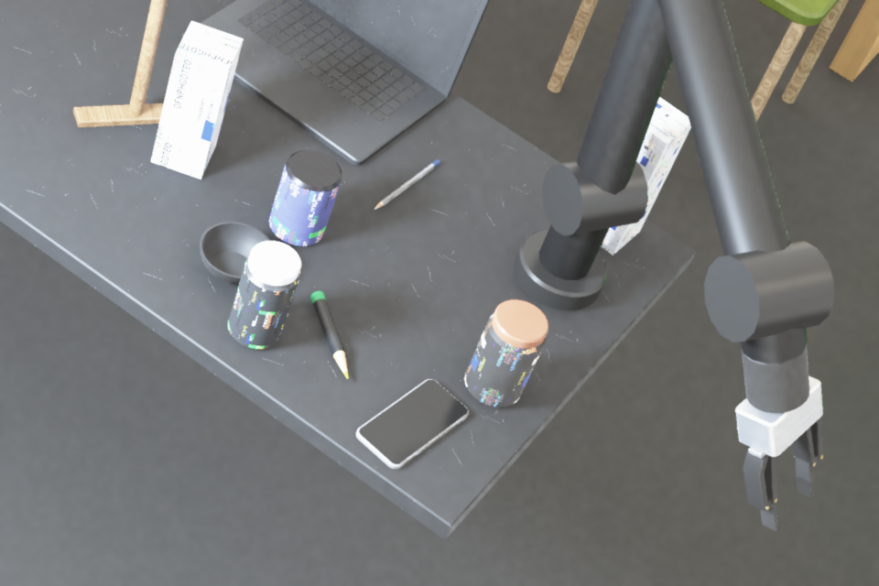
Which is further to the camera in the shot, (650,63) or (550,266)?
(550,266)

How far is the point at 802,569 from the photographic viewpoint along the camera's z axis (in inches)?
127.29

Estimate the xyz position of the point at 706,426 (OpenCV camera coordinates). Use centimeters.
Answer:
(46.5, 23.2, 339.5)

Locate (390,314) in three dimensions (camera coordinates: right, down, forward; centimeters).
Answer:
(-6.3, 2.8, 249.1)

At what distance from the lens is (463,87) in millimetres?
3838

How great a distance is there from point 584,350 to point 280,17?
68.6cm

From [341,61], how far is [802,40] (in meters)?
1.759

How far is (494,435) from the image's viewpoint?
7.878 ft

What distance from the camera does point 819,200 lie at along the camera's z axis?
3898 millimetres

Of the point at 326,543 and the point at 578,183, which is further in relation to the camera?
the point at 326,543

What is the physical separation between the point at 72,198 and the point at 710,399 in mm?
1384

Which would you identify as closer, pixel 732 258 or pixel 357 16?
pixel 732 258

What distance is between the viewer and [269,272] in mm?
2299

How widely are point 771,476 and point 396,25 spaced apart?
947 millimetres

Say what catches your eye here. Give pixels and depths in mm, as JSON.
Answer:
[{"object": "pencil", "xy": [408, 184], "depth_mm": 2655}, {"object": "laptop", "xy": [352, 62], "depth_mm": 2786}]

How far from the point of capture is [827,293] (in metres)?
2.058

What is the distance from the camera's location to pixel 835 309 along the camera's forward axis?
3693 mm

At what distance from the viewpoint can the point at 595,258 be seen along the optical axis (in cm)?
261.4
